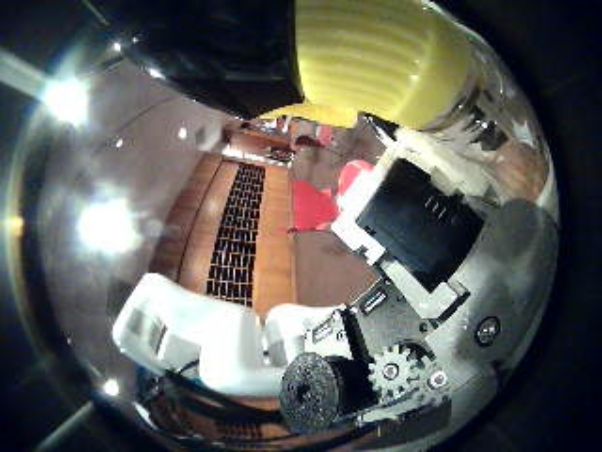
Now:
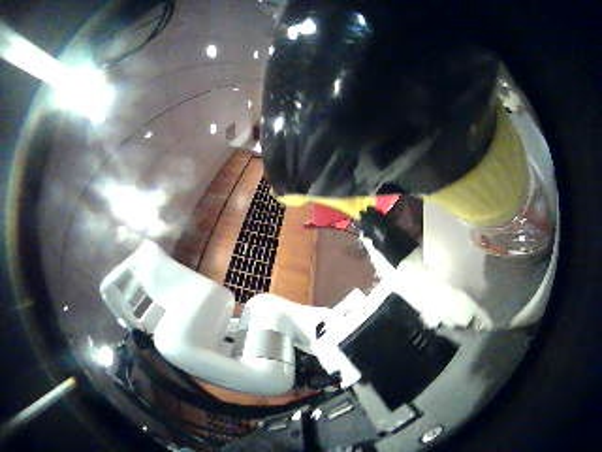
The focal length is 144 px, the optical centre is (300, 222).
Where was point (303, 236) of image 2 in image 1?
[281, 239]
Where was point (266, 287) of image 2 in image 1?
[249, 293]
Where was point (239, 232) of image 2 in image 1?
[215, 240]
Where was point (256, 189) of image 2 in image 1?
[228, 194]
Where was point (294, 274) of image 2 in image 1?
[276, 276]
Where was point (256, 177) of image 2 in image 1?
[228, 181]
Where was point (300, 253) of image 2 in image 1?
[279, 256]
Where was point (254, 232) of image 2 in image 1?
[231, 239]
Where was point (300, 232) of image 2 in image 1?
[277, 235]
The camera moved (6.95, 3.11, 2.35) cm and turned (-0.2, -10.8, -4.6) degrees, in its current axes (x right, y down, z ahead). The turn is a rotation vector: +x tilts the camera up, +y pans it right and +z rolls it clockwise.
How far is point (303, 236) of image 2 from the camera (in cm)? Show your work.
In image 1: (281, 239)
Lens distortion: small
Without the rotation = (281, 239) rotated by (0.2, 10.8, 4.6) degrees = (307, 238)
Disparity in x = 307 - 303 = 4 px, too small to triangulate
Depth by eye ≈ 317.4 cm
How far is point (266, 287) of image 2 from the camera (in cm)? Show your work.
In image 1: (249, 293)
Lens distortion: too large to triangulate
Depth by eye ≈ 259.0 cm
